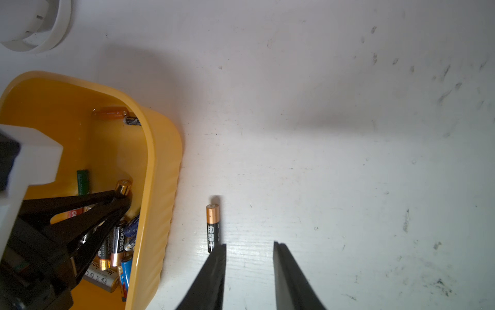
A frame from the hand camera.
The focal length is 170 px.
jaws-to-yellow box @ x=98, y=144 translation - Left: 18.3 centimetres, up: 0.2 centimetres, forward: 13.0 centimetres.
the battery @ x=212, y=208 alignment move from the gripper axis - Left: 3.8 centimetres, down: 4.2 centimetres.
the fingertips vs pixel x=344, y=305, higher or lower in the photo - Higher.
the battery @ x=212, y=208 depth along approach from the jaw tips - 7.7 centimetres.
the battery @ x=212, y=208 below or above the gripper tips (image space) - Above.
